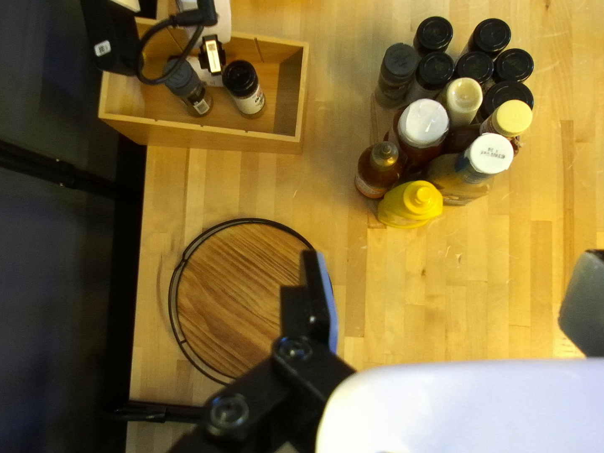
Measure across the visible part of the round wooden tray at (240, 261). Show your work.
Actual size ≈ 24.0 cm
Edge pixels: (199, 370), (259, 219)
Size in pixels = √((259 − 199)² + (370 − 219)²) = 162 px
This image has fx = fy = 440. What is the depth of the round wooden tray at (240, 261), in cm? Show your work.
Distance from the camera = focal length × actual size / size in pixels = 440 × 24.0 / 162 = 65.2 cm
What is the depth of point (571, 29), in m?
0.637
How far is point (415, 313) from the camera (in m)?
0.636
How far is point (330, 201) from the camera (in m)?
0.668
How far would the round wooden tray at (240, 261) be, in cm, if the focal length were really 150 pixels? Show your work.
Distance from the camera = focal length × actual size / size in pixels = 150 × 24.0 / 162 = 22.2 cm
